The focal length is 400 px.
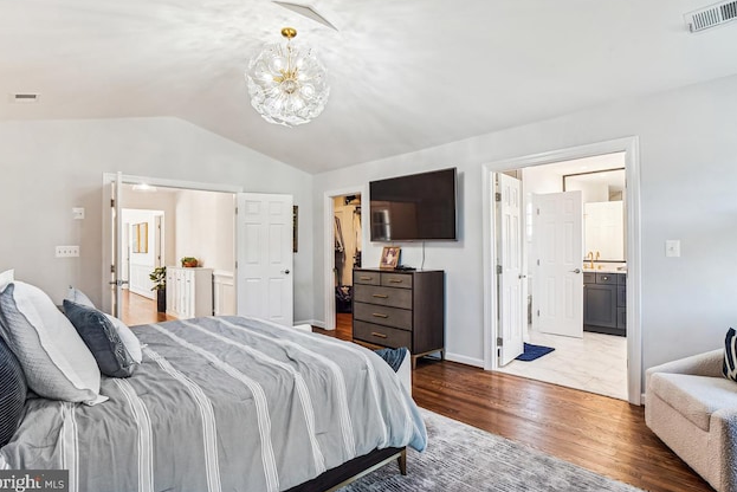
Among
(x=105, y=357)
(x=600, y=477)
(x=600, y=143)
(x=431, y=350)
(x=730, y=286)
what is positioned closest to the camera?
(x=105, y=357)

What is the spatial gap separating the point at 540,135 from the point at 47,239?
4.89 metres

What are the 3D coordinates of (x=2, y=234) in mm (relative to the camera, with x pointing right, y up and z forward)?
(-3449, 107, 3729)

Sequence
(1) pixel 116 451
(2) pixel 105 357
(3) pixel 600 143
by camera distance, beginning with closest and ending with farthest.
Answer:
1. (1) pixel 116 451
2. (2) pixel 105 357
3. (3) pixel 600 143

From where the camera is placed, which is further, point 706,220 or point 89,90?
point 89,90

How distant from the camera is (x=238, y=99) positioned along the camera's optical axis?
4.06m

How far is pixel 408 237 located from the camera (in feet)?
15.2

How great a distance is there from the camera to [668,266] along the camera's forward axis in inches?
117

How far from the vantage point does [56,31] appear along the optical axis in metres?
2.38

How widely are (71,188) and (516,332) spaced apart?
197 inches

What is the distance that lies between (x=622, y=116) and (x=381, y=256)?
2.95m

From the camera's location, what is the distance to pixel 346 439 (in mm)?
1755

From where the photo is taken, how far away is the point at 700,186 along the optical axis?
2850 millimetres

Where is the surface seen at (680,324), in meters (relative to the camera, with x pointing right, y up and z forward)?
(2.28, -0.57, 2.93)

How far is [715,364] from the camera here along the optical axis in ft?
8.18

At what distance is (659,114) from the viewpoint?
3006mm

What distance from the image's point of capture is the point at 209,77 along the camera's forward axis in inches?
137

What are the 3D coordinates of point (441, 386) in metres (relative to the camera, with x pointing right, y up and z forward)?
(0.65, -1.25, 3.56)

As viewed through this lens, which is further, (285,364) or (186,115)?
(186,115)

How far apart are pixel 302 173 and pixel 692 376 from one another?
16.7ft

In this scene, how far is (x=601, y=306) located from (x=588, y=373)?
227 centimetres

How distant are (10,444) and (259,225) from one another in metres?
4.35

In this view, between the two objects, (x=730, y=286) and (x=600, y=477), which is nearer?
(x=600, y=477)
